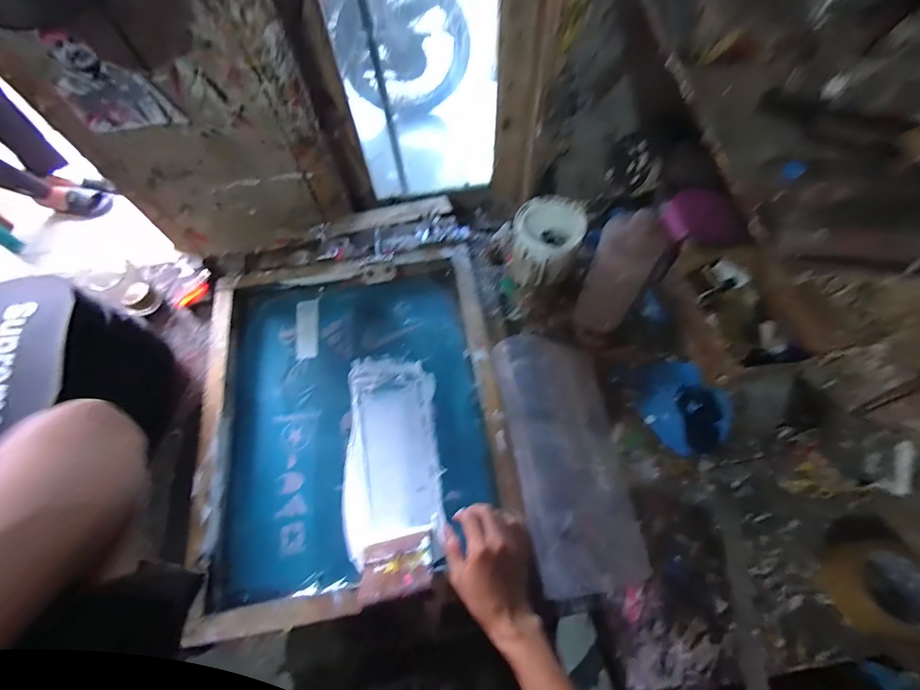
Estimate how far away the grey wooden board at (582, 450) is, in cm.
57.6
